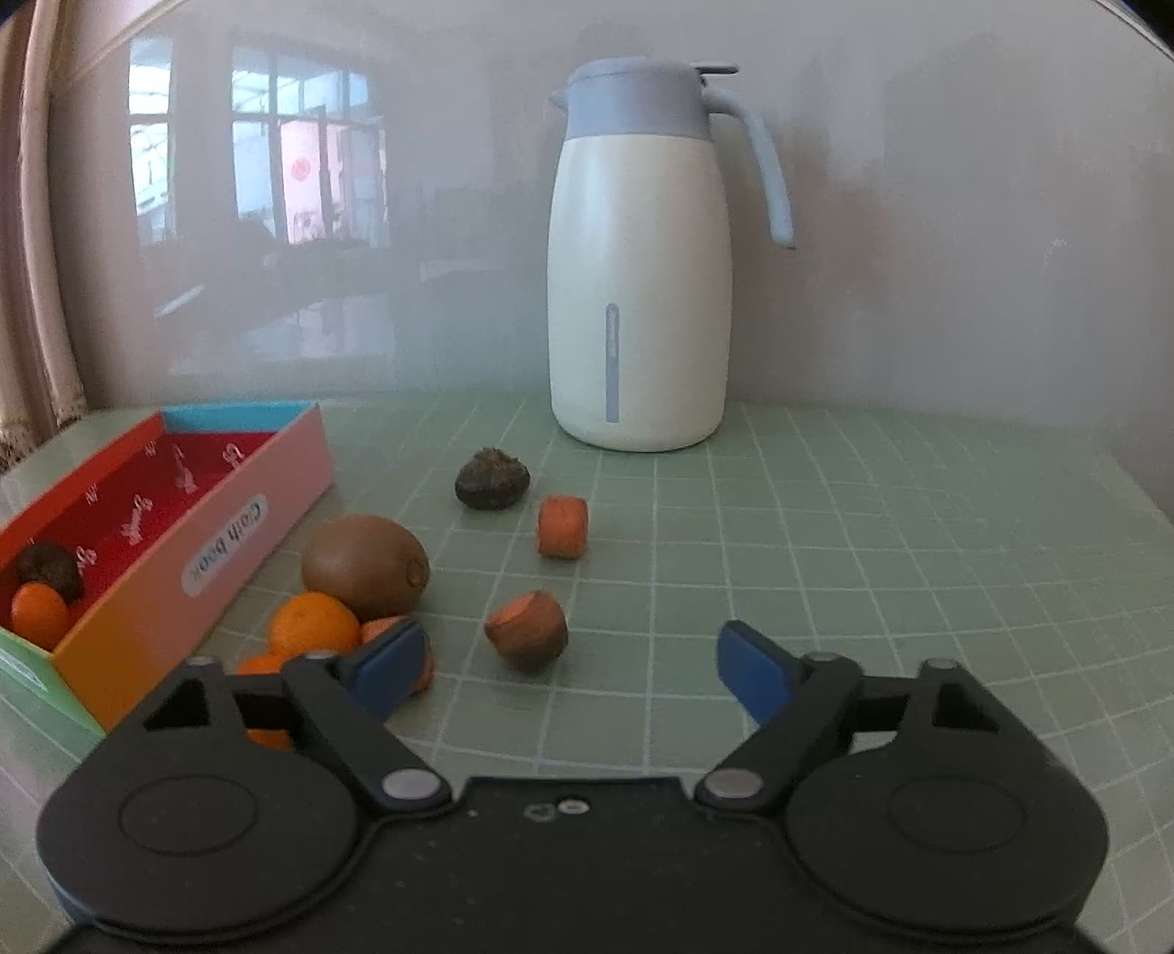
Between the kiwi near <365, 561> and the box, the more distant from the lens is the box.
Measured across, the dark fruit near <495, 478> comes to 3.8 centimeters.
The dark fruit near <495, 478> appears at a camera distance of 30.8 centimeters.
